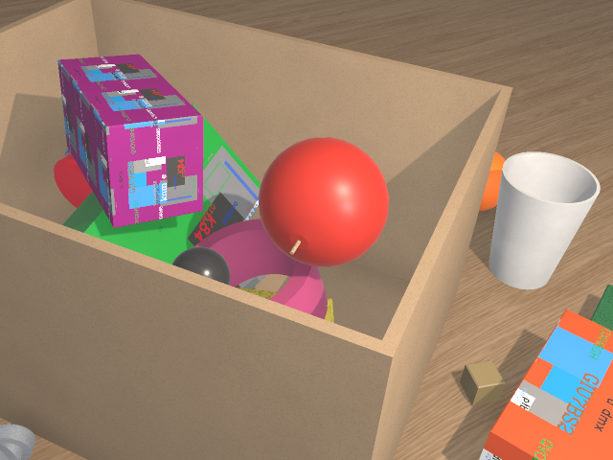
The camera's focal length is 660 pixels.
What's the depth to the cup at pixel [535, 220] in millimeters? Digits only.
590

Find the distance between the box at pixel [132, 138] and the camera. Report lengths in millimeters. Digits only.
405

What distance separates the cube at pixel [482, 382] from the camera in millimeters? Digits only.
526

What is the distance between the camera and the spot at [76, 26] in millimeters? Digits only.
608

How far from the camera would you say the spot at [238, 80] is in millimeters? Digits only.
597

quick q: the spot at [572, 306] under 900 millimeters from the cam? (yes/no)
yes

